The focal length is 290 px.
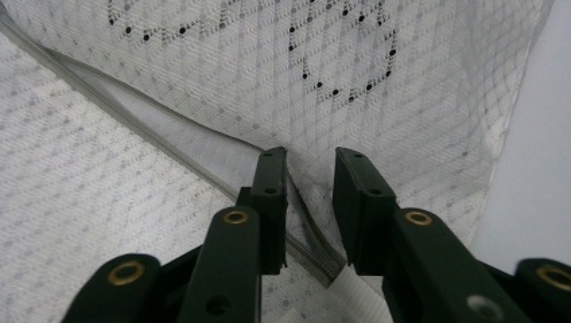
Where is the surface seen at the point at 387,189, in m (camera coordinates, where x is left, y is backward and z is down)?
(-0.028, -0.080, 0.008)

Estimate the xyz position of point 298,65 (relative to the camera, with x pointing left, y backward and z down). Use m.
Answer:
(-0.007, -0.148, -0.049)

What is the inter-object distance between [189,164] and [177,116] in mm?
27

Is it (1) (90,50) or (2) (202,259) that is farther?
(1) (90,50)

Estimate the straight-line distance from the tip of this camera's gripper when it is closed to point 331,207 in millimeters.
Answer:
30

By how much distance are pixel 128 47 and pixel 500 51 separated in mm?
196

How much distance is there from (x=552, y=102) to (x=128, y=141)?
8.61 inches

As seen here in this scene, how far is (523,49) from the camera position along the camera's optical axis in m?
0.157

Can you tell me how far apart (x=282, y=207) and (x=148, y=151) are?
101 mm

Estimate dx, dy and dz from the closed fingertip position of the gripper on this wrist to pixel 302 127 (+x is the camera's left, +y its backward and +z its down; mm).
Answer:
(0, -37, -24)

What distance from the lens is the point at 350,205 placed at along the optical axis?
8.6 centimetres

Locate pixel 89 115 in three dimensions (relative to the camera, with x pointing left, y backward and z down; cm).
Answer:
(9.9, -14.8, -2.4)

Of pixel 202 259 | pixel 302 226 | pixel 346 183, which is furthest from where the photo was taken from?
pixel 302 226

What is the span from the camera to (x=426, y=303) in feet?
0.175

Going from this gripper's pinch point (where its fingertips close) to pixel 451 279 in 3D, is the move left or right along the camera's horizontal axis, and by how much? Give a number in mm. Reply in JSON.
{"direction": "right", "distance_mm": 21}

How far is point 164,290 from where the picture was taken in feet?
0.203

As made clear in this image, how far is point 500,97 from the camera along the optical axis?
152mm

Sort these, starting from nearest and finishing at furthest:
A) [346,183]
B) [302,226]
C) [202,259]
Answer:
[202,259] < [346,183] < [302,226]

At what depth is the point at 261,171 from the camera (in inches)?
3.61

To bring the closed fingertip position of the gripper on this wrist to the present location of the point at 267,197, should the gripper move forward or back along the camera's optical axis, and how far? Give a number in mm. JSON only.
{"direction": "back", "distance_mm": 34}

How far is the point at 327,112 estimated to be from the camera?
0.149 m

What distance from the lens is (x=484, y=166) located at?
0.484 feet

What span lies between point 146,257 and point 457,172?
14.8 centimetres

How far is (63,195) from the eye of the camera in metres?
0.141

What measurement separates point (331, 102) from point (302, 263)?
80mm

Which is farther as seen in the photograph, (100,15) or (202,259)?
(100,15)
